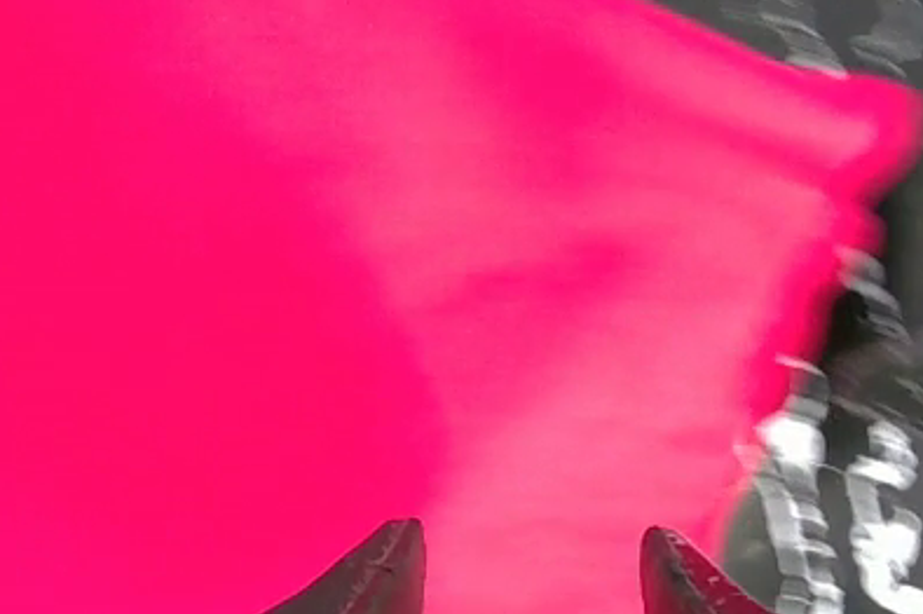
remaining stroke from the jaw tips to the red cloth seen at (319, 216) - 4 inches
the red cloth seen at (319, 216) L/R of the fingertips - Left
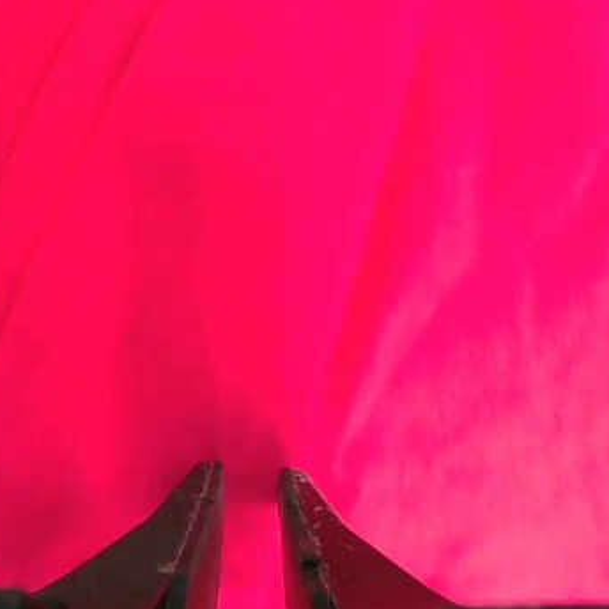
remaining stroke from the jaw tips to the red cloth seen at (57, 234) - 1 inch
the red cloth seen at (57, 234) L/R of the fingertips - Left
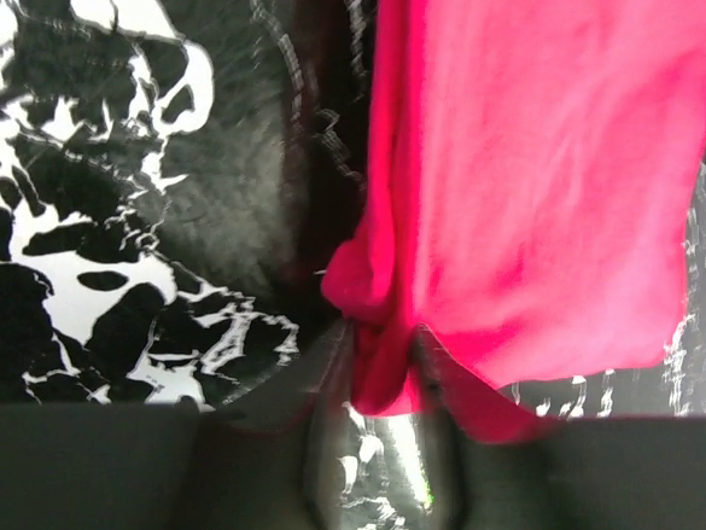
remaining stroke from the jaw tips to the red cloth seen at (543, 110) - 3 inches
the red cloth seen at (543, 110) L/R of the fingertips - Right
